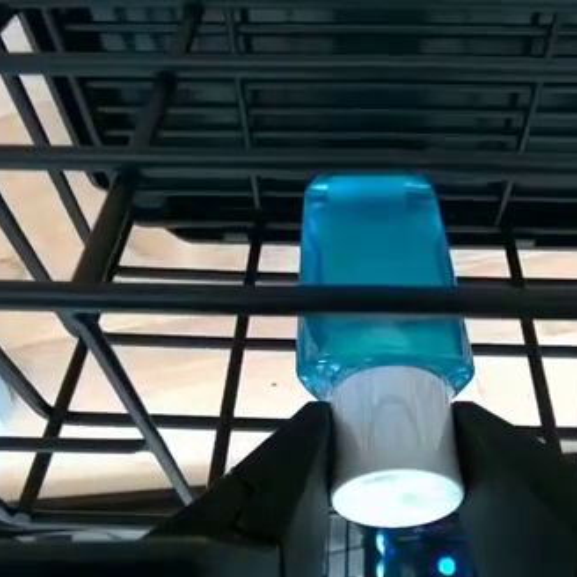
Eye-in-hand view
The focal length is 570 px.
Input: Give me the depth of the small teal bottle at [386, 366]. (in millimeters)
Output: 100
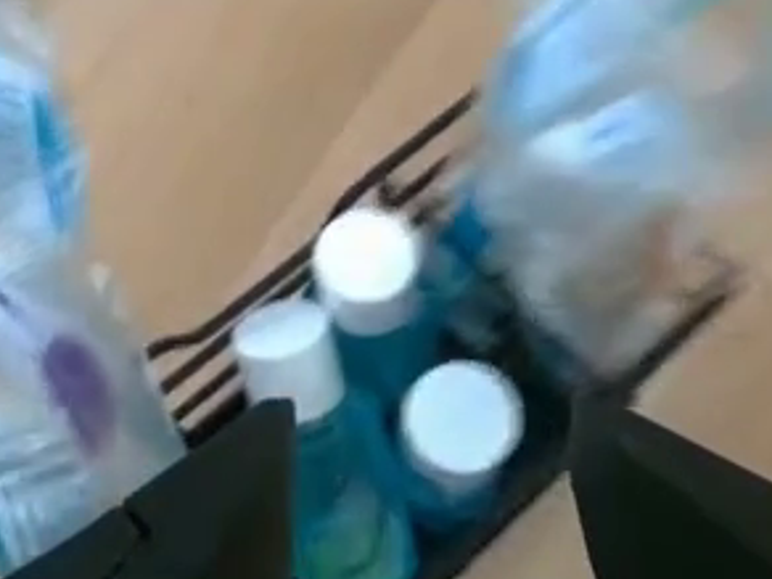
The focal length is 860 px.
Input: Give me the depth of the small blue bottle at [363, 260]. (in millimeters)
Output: 182
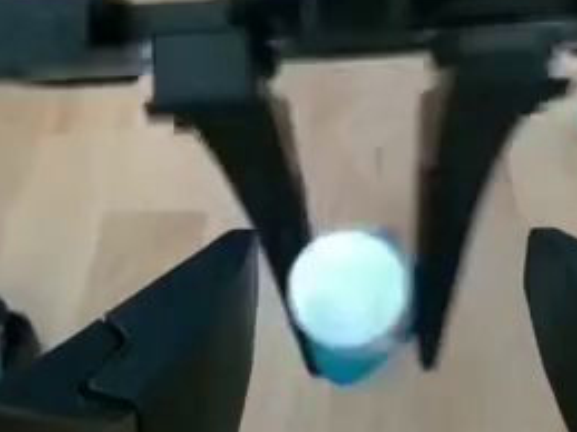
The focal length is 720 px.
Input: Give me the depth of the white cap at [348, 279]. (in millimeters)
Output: 127
